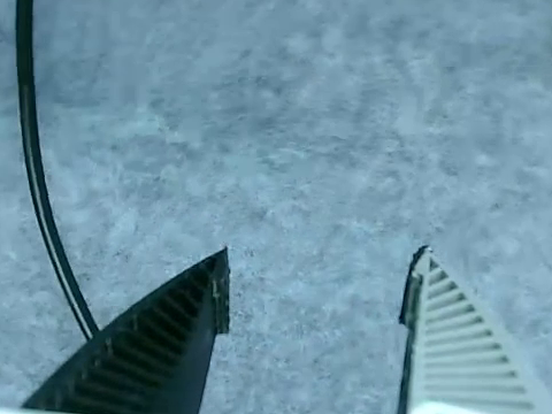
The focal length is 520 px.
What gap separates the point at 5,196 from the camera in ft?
0.524

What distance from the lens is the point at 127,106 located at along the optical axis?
152mm

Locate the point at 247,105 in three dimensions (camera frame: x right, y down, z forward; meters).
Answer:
(-0.008, -0.030, 0.152)

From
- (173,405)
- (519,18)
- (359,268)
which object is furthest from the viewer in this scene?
(359,268)

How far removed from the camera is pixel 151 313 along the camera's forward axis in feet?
0.345

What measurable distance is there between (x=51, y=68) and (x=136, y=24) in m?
0.029

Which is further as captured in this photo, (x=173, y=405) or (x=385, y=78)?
(x=385, y=78)

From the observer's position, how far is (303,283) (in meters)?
0.167

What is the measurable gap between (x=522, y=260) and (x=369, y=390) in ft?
0.212

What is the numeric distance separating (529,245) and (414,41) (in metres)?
0.072

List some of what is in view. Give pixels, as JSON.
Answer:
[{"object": "black cord", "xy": [31, 173]}]

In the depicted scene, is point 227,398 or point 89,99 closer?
point 89,99

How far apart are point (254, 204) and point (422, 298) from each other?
65 mm

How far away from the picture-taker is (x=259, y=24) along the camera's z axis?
0.146m

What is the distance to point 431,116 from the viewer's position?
152 millimetres

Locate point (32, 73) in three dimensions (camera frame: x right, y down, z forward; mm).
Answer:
(-68, -37, 143)

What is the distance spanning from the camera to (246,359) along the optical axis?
0.174 metres

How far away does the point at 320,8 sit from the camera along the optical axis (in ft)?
0.474
